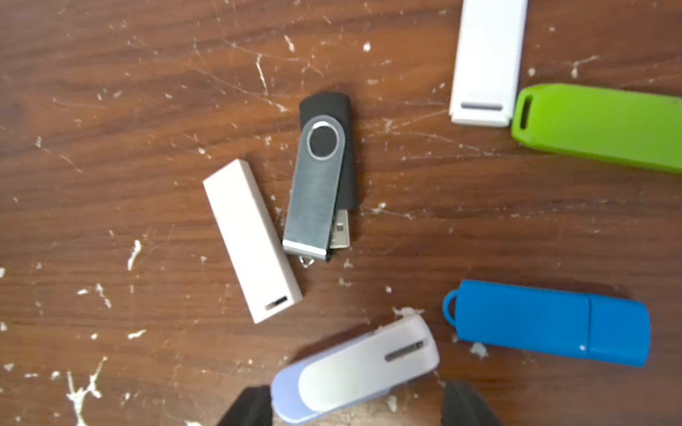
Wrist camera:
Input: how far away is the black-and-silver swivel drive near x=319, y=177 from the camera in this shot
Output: I'd estimate 0.14m.
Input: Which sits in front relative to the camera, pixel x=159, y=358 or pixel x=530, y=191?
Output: It looks like pixel x=530, y=191 is nearer.
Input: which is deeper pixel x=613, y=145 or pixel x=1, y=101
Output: Pixel x=1, y=101 is deeper.
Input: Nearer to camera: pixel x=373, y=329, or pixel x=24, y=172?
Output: Pixel x=373, y=329 is the nearer one.
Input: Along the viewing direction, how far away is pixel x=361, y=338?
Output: Estimated at 0.14m.
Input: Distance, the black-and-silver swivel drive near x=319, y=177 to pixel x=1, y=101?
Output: Looks like 0.20m.
